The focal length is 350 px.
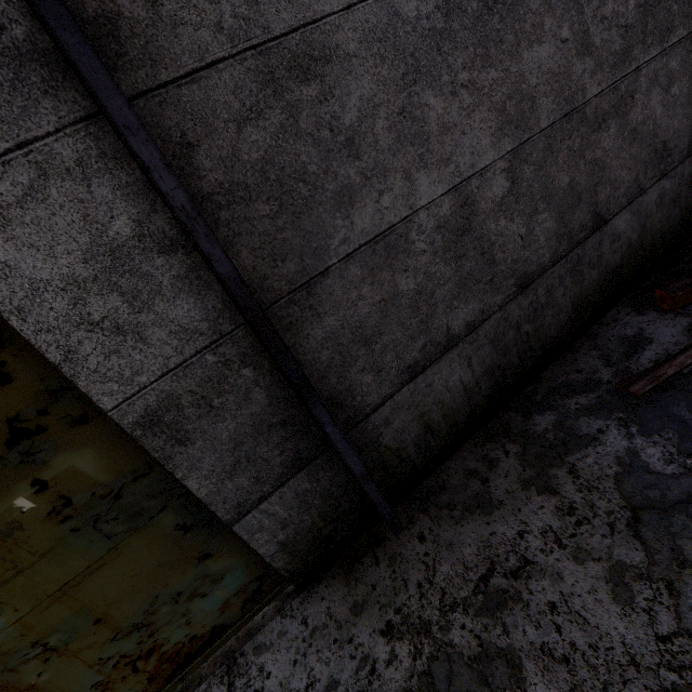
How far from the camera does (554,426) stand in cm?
356

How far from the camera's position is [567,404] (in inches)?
145

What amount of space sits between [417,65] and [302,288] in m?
1.79

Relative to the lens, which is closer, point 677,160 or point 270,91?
point 270,91

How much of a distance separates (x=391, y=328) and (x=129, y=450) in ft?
7.23

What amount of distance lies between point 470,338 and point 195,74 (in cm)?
297

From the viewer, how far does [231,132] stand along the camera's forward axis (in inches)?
81.4

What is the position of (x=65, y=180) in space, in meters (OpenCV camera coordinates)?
(-1.45, -0.86, 1.79)

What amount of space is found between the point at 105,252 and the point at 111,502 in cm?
179

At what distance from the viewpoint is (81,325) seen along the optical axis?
198 centimetres

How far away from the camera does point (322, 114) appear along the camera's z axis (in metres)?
2.27

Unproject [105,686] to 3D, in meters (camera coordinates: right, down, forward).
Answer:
(-2.00, 2.82, 2.87)

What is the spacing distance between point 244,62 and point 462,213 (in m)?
1.95

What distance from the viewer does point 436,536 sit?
3191mm

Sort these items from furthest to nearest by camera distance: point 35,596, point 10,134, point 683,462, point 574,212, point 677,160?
point 677,160 → point 574,212 → point 683,462 → point 35,596 → point 10,134

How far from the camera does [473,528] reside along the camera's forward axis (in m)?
3.11

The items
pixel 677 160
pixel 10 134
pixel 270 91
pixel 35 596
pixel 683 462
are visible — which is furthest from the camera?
pixel 677 160

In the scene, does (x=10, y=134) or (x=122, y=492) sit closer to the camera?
(x=10, y=134)

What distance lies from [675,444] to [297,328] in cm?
332

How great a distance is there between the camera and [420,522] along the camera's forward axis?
3.36m

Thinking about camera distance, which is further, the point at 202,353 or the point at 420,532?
the point at 420,532

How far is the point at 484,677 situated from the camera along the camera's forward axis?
2322mm

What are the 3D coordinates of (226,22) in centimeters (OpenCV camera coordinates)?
(-66, -180, 192)
